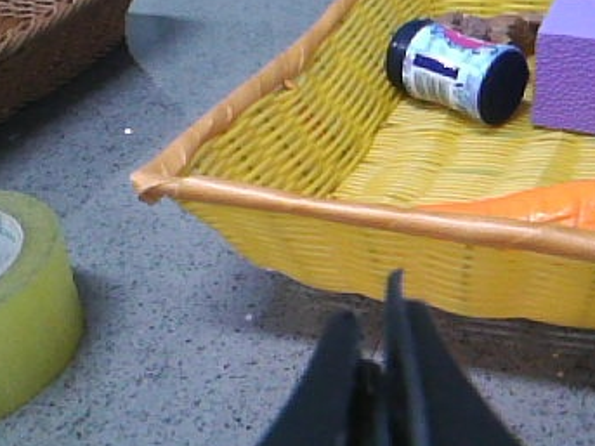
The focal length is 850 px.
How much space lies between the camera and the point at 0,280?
0.355m

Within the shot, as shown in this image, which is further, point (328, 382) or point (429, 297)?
point (429, 297)

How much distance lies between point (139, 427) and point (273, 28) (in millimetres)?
412

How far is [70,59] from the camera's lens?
60.7 cm

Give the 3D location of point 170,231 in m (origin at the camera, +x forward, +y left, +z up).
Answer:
(0.457, 0.066, -0.004)

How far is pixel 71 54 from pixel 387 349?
0.548 m

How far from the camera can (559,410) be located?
329 millimetres

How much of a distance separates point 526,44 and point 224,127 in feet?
0.808

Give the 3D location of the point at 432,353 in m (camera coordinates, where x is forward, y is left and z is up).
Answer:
(0.099, -0.016, -0.015)

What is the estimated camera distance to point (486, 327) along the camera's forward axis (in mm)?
370

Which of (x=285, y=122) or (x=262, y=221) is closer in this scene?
(x=262, y=221)

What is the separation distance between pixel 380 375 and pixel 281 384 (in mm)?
263

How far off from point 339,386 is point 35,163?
0.471 metres

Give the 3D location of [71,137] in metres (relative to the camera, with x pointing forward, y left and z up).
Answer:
(0.555, 0.143, 0.055)

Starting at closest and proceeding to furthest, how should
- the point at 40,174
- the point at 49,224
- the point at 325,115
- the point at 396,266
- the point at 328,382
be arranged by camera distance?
the point at 328,382 < the point at 396,266 < the point at 49,224 < the point at 325,115 < the point at 40,174

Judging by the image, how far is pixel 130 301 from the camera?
1.356 feet

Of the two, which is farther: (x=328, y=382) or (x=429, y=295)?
(x=429, y=295)

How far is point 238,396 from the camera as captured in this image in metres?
0.355

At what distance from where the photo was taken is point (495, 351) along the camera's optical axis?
14.08 inches

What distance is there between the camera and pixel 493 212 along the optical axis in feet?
1.217

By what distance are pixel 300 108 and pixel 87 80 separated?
0.765 feet

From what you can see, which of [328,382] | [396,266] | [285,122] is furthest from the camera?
[285,122]

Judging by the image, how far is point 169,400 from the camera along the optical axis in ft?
1.176
